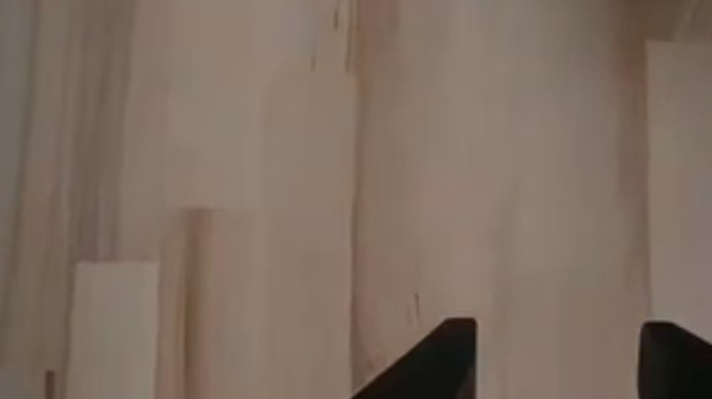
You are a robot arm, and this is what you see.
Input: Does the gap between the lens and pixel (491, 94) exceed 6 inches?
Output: yep
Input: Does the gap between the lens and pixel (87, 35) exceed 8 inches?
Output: yep
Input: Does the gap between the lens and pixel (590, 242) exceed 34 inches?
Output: nope
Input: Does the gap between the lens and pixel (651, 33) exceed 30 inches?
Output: nope
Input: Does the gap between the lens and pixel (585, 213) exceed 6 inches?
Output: yep
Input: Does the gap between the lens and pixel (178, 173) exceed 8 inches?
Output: yep
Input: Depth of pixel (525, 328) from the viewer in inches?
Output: 14.1 inches
